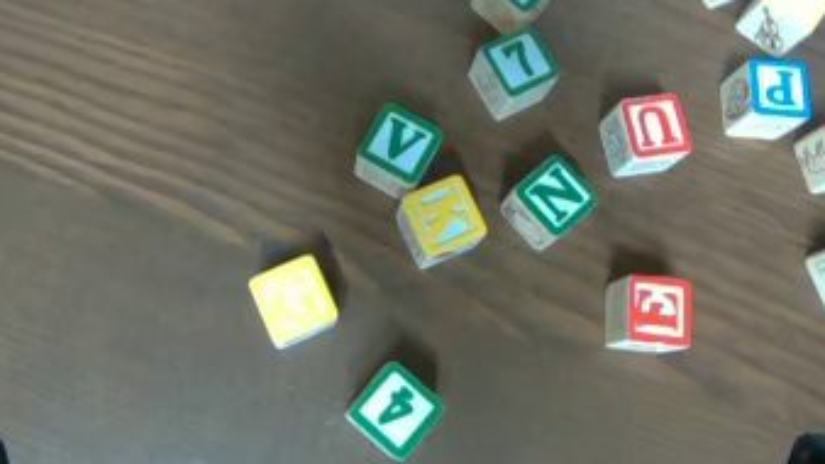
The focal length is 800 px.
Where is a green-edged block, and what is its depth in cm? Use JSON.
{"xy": [396, 409], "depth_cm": 33.0}
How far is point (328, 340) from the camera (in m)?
0.36
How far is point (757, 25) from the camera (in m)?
0.42
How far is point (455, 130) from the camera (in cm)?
39.8
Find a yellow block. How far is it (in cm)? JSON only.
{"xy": [294, 299], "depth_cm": 33.9}
